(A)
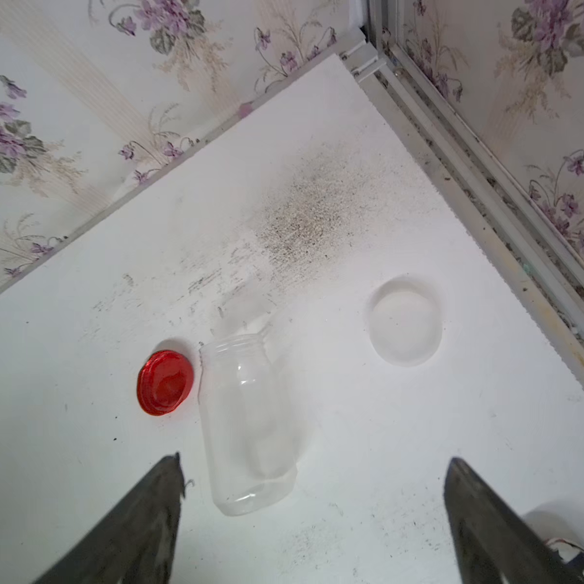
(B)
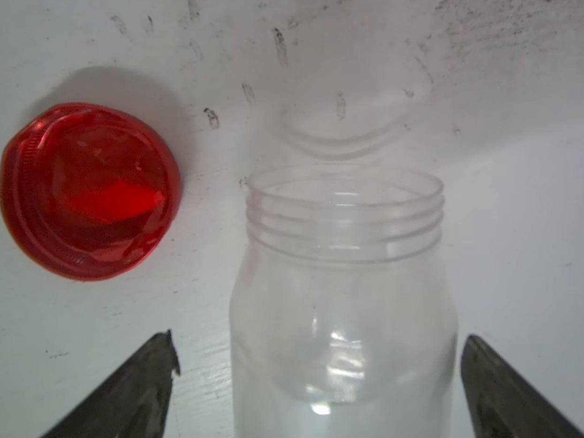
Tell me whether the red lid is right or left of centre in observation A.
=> Left
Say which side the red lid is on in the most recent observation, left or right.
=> Left
